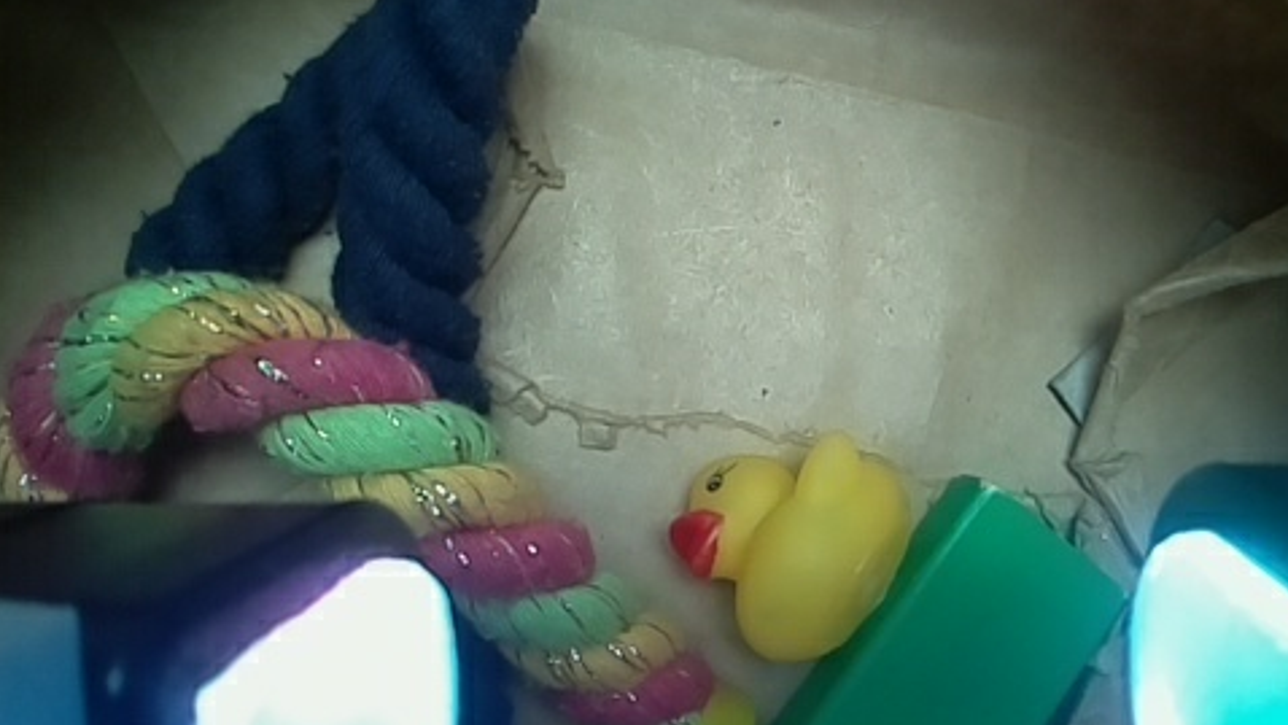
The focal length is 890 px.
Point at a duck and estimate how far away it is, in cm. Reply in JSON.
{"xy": [812, 543], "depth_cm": 12.2}
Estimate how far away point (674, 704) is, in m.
0.119
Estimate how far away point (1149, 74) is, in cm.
16.1
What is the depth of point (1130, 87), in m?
0.161
